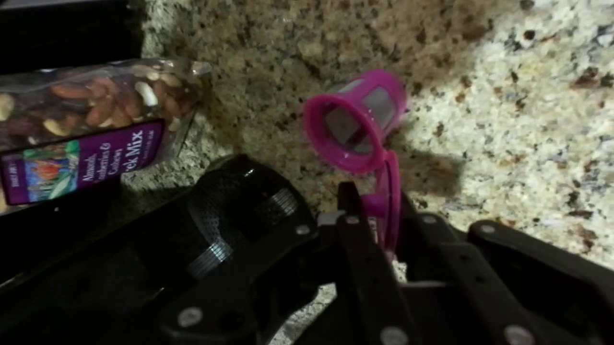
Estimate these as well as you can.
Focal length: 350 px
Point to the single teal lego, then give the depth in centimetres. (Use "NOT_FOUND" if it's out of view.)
NOT_FOUND
what is distance of the purple-labelled nut bag located at (115, 107) to the camera
(Use "NOT_FOUND" if it's out of view.)
approx. 23.5 centimeters
What distance is the spot at (79, 138) from the camera at?
approx. 22.6 centimeters
From where this photo was taken, how far away is the spot at (69, 169)?
approx. 24.4 centimeters
